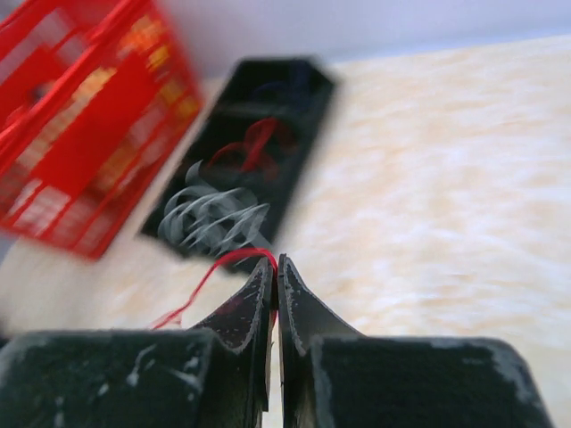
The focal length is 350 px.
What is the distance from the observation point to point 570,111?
18.13 inches

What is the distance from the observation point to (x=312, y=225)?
50.1cm

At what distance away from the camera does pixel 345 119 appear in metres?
0.580

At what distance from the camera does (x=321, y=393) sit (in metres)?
0.035

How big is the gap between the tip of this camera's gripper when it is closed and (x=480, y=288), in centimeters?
33.5

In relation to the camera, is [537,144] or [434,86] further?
[434,86]

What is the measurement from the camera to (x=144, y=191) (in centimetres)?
63.8

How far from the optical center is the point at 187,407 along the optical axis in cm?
3.0

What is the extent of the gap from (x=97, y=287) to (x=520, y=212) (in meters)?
0.625

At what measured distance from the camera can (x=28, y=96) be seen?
664 millimetres

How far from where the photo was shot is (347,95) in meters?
0.605

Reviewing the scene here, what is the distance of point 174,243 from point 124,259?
0.179 metres

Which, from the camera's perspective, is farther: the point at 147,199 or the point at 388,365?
the point at 147,199

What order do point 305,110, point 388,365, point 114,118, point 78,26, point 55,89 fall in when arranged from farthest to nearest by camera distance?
point 78,26
point 305,110
point 114,118
point 55,89
point 388,365

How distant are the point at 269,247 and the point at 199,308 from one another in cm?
13.5

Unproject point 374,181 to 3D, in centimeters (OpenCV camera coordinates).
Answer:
(12.8, -5.1, 50.4)

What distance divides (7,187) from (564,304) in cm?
65.1

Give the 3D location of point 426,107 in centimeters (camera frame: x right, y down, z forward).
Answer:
(21.9, -17.0, 53.8)

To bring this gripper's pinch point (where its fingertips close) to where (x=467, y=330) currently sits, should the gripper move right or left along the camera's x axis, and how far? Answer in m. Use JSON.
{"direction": "right", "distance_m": 0.201}

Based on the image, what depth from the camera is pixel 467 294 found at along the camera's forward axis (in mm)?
392

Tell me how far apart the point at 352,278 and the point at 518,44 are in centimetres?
45.9

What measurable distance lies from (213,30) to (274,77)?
0.173 metres

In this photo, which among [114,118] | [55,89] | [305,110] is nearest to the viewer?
[55,89]

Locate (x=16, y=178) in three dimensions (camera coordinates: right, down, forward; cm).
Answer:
(-33.8, -4.8, 43.5)

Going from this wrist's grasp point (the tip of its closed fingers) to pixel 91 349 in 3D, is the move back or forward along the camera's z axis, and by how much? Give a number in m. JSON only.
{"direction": "back", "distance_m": 0.116}

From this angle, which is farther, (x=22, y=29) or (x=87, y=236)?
(x=22, y=29)

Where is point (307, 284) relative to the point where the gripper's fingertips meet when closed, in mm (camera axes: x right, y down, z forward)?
(33, 69, 311)
